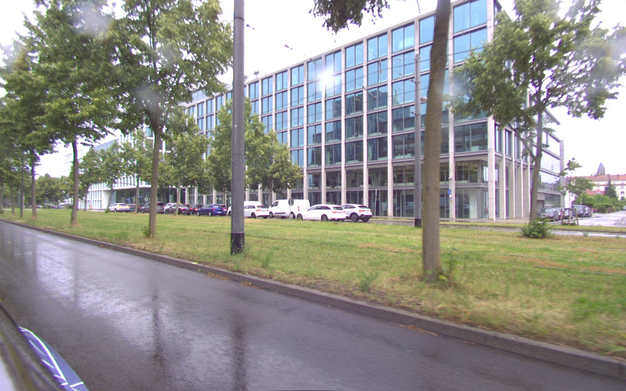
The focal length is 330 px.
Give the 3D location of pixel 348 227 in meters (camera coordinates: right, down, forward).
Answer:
(2.05, 1.62, 16.44)

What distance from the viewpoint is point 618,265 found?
20.6 ft

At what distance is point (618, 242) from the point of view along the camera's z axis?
10.2 meters

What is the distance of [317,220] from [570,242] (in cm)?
1413

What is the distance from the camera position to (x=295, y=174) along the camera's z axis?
4094cm

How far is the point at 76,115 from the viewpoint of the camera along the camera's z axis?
15181mm

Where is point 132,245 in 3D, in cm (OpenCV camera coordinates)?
(-501, 142, 928)

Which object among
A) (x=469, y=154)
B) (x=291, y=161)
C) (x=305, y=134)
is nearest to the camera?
(x=469, y=154)

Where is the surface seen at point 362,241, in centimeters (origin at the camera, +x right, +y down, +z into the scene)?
(169, 143, 1021)

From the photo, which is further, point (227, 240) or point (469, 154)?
point (469, 154)

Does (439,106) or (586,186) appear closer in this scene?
(439,106)

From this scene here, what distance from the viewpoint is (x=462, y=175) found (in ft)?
132

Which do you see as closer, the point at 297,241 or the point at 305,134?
the point at 297,241

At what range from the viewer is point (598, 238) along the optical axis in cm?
1171

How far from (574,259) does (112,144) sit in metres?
52.1

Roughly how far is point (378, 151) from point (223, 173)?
22956mm

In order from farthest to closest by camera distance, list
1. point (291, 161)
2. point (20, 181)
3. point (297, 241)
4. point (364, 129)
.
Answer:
1. point (364, 129)
2. point (291, 161)
3. point (20, 181)
4. point (297, 241)

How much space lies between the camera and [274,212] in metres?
35.0

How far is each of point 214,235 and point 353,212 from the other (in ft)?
56.6

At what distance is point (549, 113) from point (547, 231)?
468cm

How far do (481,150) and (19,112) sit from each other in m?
38.8

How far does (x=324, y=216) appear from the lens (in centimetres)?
2615

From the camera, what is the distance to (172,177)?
55013 millimetres
